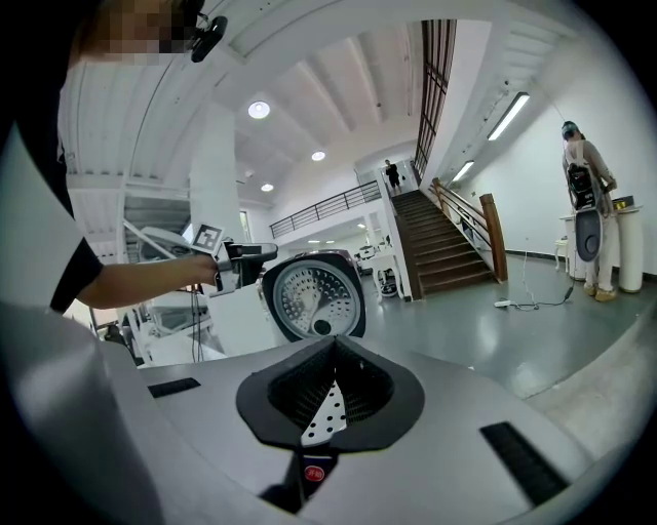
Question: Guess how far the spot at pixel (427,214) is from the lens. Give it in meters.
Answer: 3.821 m

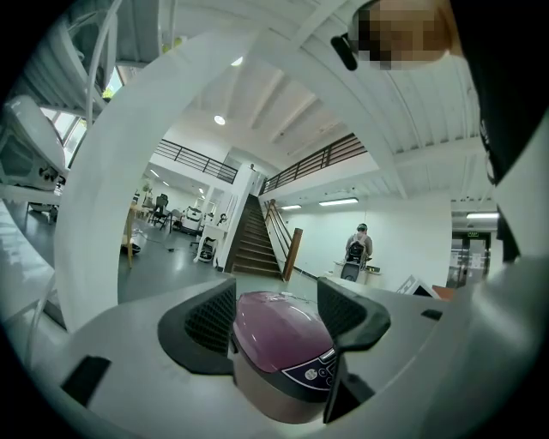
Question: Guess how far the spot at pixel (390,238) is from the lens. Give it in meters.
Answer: 2.250 m

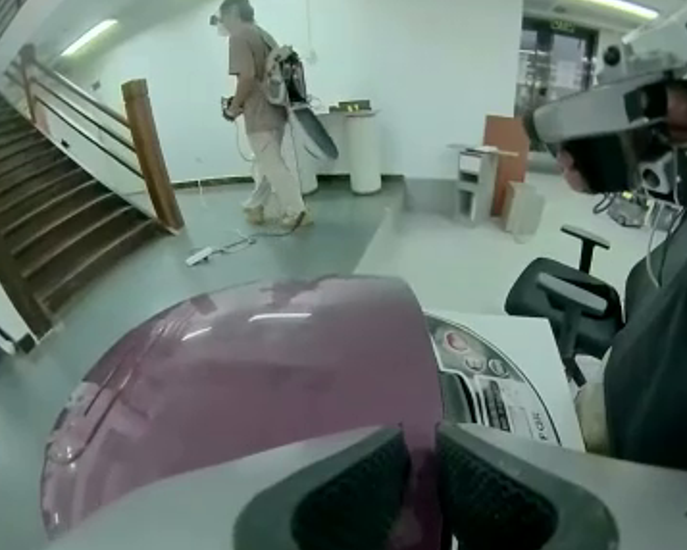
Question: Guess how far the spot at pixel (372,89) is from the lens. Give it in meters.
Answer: 2.528 m

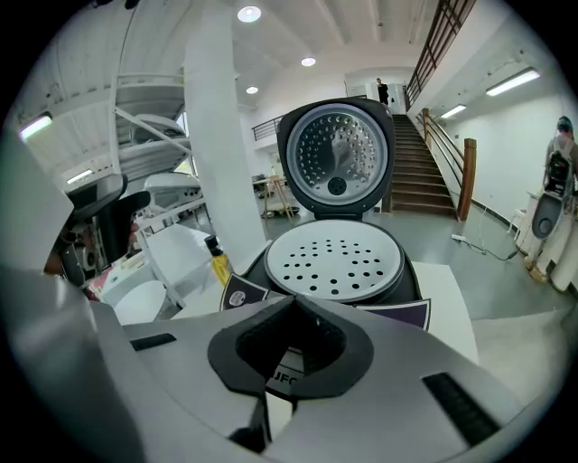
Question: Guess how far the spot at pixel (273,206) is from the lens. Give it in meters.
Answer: 2.295 m

